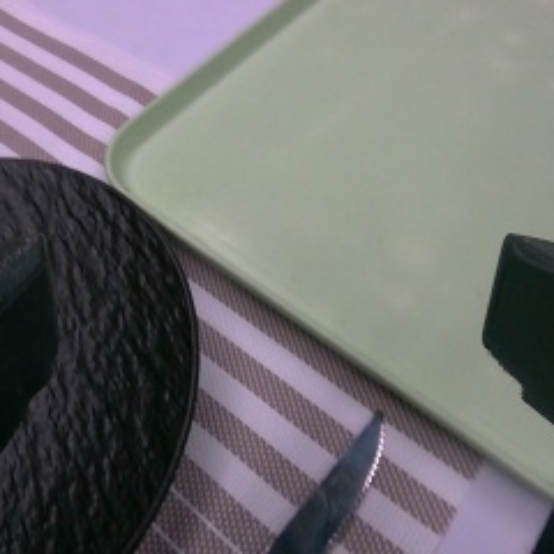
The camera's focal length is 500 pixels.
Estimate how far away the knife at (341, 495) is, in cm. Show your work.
Actual size ≈ 1.4 cm
Opposite edges: (322, 481), (357, 507)
Size in the image = √((357 - 322)² + (507 - 481)²) = 44 px
Depth = focal length × actual size / size in the image = 500 × 1.4 / 44 = 15.9 cm
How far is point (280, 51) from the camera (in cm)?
29.4
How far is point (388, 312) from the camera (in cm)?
20.5
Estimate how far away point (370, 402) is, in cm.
19.1
